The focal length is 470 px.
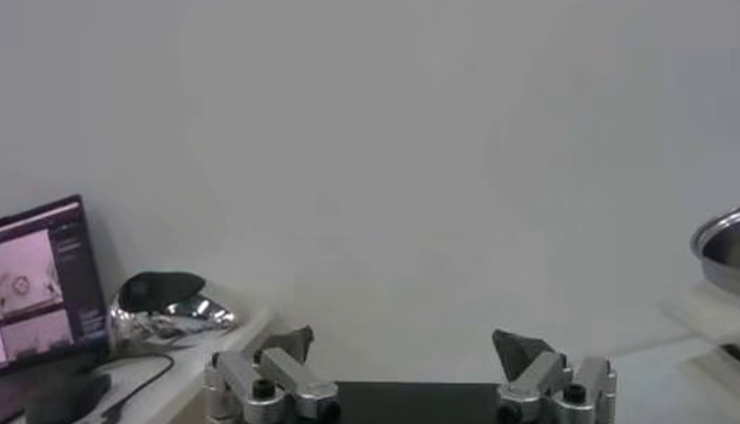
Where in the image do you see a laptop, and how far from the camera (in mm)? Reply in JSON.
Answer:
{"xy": [5, 294], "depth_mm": 793}

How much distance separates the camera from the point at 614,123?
24.70 inches

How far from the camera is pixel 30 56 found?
2.500 feet

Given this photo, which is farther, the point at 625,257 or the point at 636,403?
the point at 625,257

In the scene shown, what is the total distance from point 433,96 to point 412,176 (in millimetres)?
117

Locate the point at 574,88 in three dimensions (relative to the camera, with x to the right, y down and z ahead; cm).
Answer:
(27.8, -16.8, 63.1)

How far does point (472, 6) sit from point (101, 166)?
61.6 centimetres

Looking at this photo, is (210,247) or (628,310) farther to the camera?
(210,247)

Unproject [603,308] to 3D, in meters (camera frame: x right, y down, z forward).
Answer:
(0.335, 0.139, 0.659)

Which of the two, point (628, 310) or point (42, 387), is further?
point (628, 310)

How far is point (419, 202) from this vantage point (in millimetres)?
686

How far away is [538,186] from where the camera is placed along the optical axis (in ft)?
2.149

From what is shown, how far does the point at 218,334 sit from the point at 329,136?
325 mm

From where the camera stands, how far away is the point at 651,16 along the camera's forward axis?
1.979ft

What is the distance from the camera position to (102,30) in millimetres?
737

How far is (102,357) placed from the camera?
72.1 centimetres

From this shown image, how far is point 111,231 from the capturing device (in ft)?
2.539

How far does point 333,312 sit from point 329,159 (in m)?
0.234
